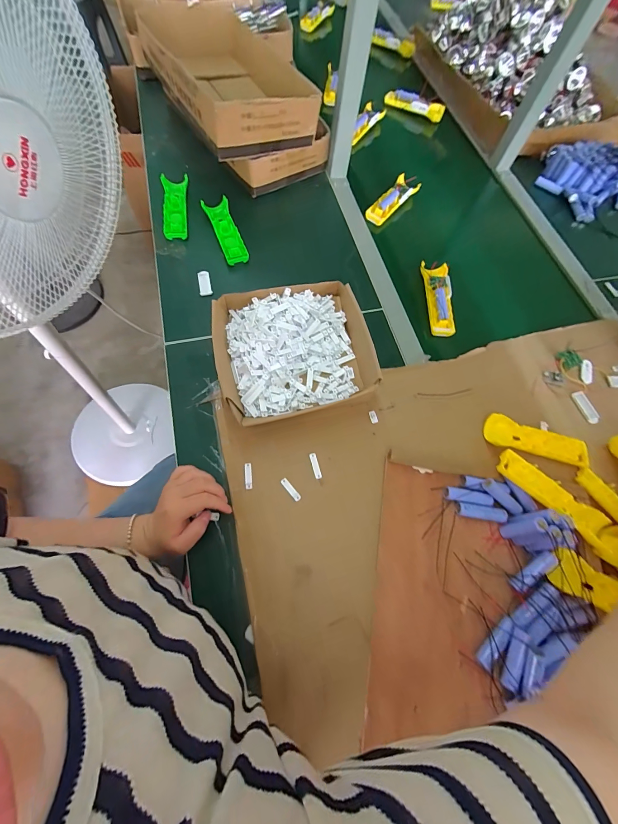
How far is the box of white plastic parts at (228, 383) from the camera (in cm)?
53.8
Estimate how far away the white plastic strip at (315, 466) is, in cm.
48.5
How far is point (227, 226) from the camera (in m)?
0.64
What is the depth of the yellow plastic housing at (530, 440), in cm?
52.6
